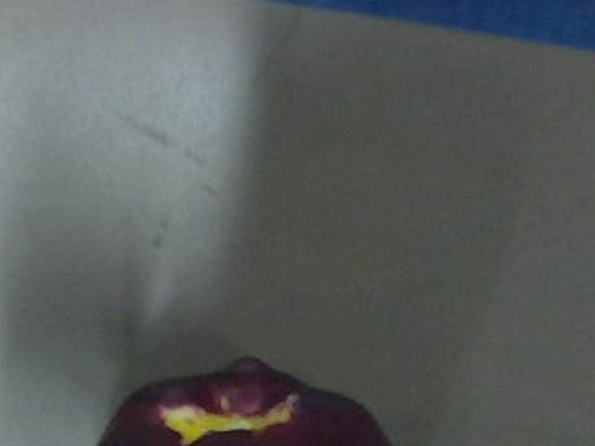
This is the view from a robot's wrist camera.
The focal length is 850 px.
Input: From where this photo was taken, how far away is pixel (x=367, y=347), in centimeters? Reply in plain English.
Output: Looking through the camera, pixel (x=367, y=347) is about 18.5 cm away.
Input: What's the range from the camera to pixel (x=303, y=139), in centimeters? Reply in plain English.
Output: Looking through the camera, pixel (x=303, y=139) is about 17.4 cm away.
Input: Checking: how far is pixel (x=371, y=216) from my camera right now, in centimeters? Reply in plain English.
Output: Pixel (x=371, y=216) has a depth from the camera of 17.8 cm.
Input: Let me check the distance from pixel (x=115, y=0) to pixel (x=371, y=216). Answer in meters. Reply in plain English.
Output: The straight-line distance between pixel (x=115, y=0) and pixel (x=371, y=216) is 0.066 m.
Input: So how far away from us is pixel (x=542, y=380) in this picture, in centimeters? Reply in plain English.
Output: In this image, the depth of pixel (x=542, y=380) is roughly 18.9 cm.
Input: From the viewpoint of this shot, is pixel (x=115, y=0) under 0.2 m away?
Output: Yes.
